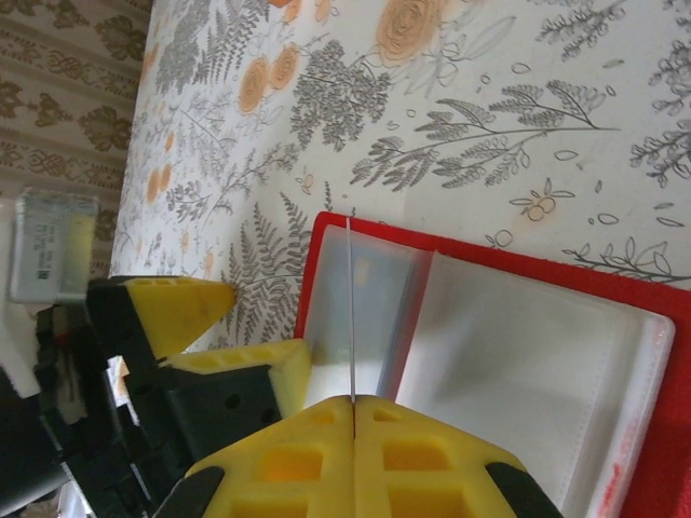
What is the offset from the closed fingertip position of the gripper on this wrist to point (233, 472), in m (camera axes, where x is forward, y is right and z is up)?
(-0.031, -0.018, 0.004)

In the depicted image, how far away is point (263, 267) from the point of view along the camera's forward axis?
0.251 meters

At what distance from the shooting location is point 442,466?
0.228 ft

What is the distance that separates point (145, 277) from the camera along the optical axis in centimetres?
25.5

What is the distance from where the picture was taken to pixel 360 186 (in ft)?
0.638

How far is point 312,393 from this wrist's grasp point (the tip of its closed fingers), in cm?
10.2

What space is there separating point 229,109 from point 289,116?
0.316 feet

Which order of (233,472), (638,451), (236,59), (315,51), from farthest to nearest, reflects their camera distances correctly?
1. (236,59)
2. (315,51)
3. (638,451)
4. (233,472)

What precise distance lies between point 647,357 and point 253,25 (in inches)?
12.69

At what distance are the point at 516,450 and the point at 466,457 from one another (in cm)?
7.0

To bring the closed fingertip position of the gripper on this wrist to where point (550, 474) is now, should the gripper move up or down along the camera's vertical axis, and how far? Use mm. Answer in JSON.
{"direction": "down", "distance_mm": 24}

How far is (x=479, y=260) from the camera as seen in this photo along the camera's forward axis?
0.464 feet

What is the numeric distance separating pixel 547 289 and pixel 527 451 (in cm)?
4.7

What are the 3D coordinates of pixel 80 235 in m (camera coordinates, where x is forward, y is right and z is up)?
(0.151, -0.097, 0.008)

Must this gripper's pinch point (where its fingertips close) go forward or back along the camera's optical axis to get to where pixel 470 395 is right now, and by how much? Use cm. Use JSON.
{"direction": "forward", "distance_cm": 4.2}

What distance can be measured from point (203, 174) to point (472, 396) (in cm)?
28.7

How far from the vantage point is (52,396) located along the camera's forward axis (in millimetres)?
149

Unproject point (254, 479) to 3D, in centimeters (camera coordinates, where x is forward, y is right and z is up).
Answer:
(6.2, -1.4, -3.3)

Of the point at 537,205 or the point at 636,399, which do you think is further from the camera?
the point at 537,205

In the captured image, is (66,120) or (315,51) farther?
(66,120)

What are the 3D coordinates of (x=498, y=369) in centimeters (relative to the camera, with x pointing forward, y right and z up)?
(13.1, 4.6, -3.4)

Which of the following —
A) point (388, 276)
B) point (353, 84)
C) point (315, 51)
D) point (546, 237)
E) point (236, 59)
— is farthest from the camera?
point (236, 59)

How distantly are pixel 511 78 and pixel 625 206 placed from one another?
0.060m

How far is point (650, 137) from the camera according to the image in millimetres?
109

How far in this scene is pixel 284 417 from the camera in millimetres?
165

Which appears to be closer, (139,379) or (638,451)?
(638,451)

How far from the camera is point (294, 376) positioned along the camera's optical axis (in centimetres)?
17.3
